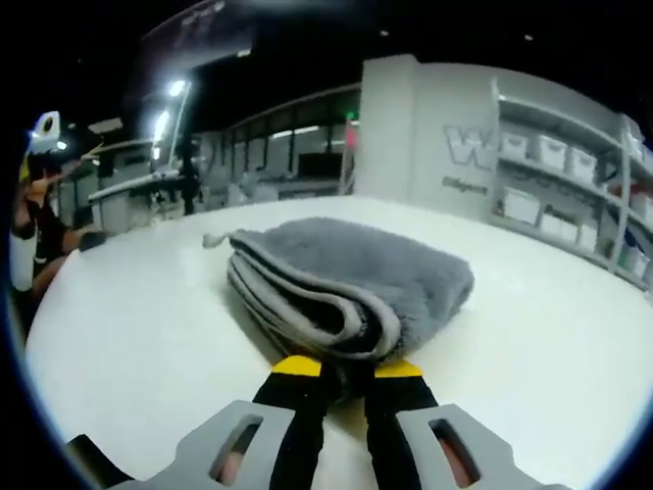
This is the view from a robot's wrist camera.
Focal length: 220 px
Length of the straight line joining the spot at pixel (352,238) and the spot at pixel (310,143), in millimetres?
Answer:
4093 millimetres
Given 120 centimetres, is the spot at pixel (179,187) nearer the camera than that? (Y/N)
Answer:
Y
